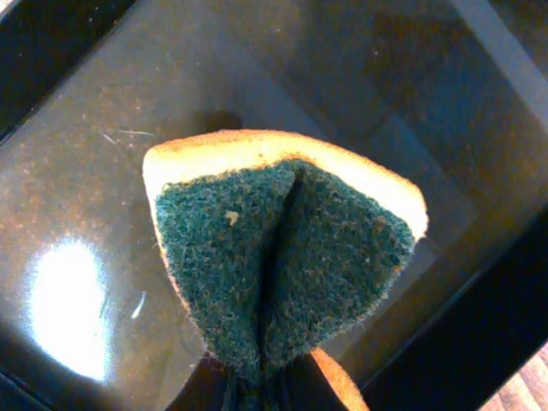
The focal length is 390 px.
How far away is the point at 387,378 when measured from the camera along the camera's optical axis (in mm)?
165

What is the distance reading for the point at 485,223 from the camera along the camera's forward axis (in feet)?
0.549

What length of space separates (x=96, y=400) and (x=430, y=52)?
0.189 metres

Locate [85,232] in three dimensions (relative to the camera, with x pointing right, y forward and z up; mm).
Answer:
(-69, 137, -10)

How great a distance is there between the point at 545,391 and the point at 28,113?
0.856ft

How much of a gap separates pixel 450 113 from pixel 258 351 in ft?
0.424

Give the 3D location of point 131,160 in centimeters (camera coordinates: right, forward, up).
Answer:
(-5.1, 13.6, 1.6)

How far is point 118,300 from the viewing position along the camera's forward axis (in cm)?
14.3

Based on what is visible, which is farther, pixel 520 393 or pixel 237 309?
pixel 520 393

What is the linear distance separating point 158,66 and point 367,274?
0.350 feet

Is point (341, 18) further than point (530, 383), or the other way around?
point (530, 383)

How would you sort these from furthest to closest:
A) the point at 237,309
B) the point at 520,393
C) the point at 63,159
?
1. the point at 520,393
2. the point at 63,159
3. the point at 237,309

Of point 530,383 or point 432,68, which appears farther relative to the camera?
point 530,383

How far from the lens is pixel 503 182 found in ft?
0.544

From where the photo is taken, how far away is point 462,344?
15.4cm

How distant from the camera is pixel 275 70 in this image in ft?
0.463

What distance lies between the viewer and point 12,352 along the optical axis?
13.8 centimetres

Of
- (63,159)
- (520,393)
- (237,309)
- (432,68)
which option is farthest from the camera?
(520,393)

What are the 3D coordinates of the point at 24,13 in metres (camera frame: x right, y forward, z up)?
(-0.063, 0.093, 0.048)

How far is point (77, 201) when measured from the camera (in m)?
0.135

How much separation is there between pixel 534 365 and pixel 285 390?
0.605 ft

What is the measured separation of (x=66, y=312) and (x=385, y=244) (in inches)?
5.00

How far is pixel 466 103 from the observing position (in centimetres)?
15.7
